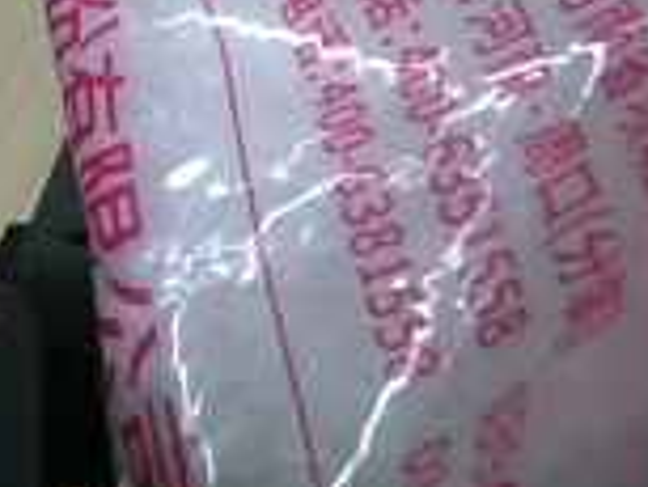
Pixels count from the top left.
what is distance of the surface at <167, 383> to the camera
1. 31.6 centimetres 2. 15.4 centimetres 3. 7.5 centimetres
3.
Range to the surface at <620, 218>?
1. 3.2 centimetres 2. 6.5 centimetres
2.
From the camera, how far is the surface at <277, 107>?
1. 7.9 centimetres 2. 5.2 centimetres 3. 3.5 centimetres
1.
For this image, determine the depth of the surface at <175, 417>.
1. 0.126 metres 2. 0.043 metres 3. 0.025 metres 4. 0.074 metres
4.
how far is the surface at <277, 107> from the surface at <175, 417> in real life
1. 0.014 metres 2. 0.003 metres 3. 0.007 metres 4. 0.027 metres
4.
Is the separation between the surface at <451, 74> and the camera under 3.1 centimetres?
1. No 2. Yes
1.
